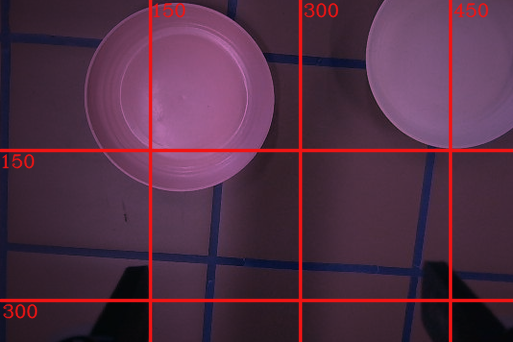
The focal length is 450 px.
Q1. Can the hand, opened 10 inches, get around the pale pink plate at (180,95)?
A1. Yes.

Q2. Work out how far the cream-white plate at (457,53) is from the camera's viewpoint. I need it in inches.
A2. 19.5 inches.

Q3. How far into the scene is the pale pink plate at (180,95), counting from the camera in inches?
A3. 19.5 inches.

